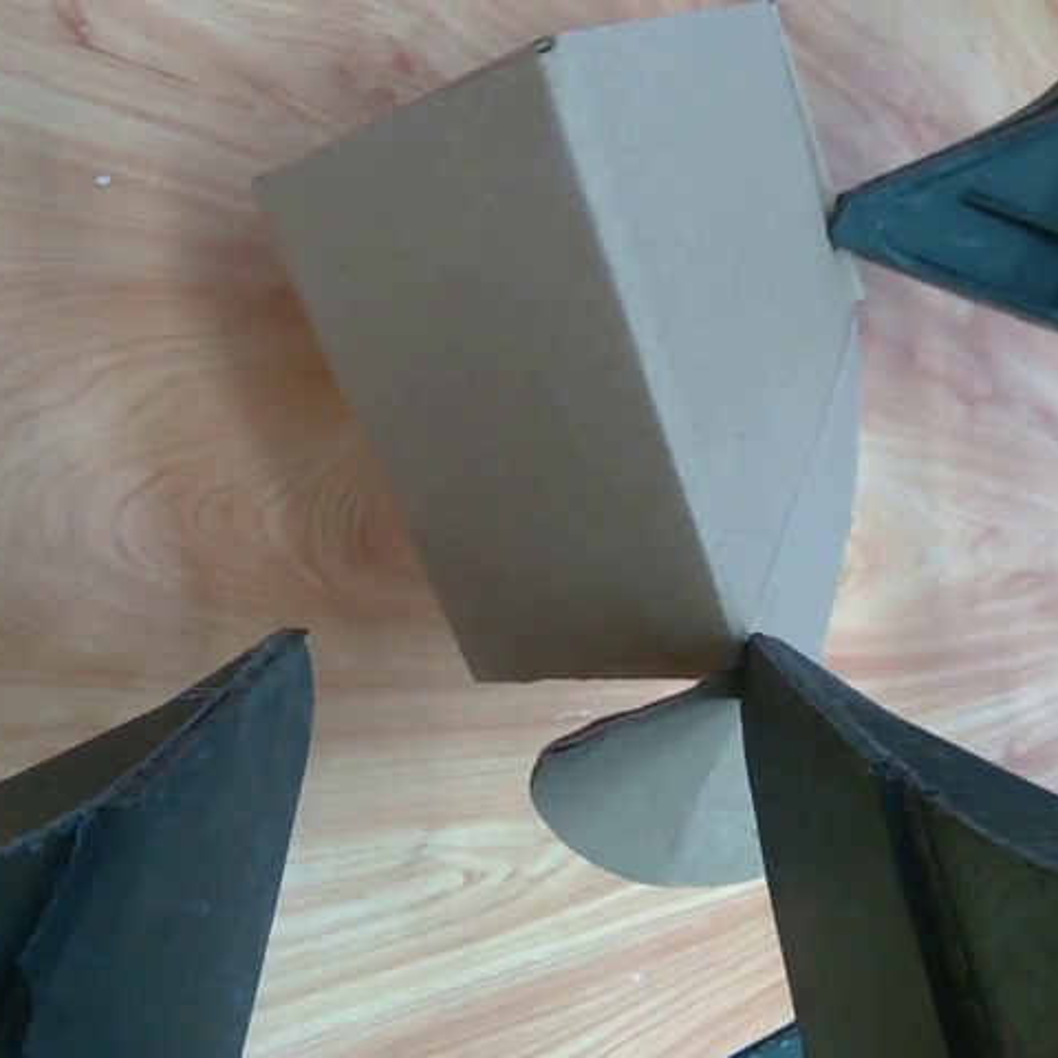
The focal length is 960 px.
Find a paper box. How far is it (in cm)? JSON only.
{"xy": [576, 285], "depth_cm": 13.1}
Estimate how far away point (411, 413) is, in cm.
14.6
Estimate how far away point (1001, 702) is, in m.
0.48
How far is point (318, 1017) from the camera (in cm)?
20.7
